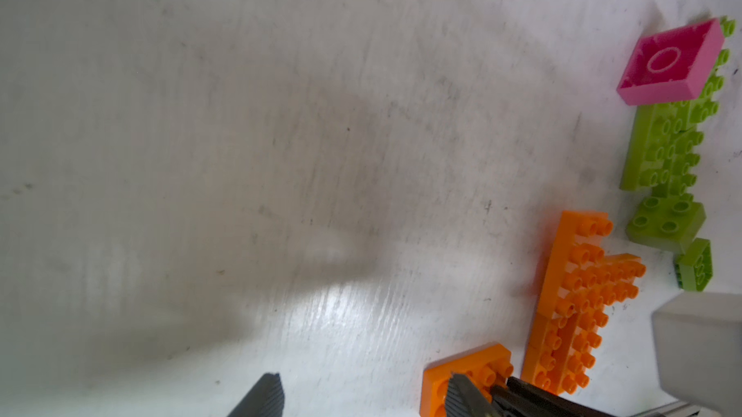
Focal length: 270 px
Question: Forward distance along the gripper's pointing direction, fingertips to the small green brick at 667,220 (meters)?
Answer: 0.119 meters

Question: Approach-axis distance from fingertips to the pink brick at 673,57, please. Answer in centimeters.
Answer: 11.7 centimeters

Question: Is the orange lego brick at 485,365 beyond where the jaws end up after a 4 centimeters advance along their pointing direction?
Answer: Yep

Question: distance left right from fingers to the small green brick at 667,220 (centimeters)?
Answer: 22.0 centimeters to the right

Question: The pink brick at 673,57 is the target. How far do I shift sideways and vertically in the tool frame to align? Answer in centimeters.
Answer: 17.4 centimeters to the right; 10.1 centimeters up

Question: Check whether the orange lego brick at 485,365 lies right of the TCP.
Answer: Yep

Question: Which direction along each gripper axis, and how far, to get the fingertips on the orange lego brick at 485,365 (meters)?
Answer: 0.074 meters to the right; 0.055 meters down; 0.053 meters forward

